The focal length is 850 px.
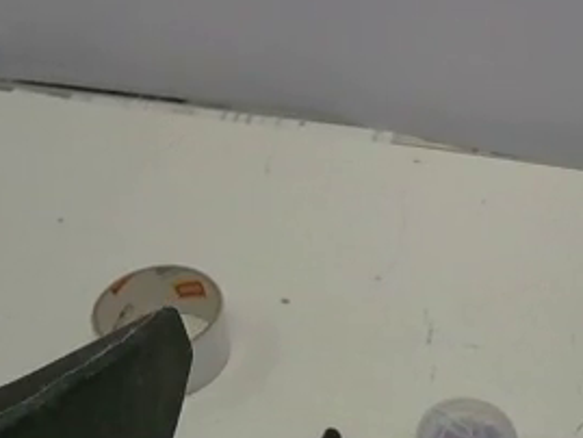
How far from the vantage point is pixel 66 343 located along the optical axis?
625 mm

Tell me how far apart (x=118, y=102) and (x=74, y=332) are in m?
0.306

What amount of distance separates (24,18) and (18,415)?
83.3 cm

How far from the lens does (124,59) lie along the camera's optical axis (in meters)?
0.873

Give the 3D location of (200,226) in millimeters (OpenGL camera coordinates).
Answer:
(-71, -6, -714)

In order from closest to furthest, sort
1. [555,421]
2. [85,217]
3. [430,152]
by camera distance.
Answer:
[555,421] → [85,217] → [430,152]

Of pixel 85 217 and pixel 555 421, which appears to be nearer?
pixel 555 421

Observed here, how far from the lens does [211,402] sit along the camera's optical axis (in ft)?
1.890

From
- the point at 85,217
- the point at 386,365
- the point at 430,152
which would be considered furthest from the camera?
the point at 430,152

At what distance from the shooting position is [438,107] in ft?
2.625

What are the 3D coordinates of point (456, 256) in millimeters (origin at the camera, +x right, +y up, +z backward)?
(132, -30, -668)

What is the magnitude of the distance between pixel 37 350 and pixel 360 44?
0.380 metres

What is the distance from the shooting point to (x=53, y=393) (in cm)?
10.8

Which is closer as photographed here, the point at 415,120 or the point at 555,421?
the point at 555,421

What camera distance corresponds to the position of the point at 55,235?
28.22 inches

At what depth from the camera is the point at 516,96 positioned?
0.768 metres

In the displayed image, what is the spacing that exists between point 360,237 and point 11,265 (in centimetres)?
26.7

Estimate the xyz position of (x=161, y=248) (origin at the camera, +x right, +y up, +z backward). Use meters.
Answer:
(-0.099, -0.023, -0.698)

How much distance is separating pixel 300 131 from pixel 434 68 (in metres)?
0.139

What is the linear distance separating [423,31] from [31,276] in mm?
383

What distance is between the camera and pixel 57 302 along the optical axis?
65.8 cm

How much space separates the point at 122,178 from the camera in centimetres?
76.8
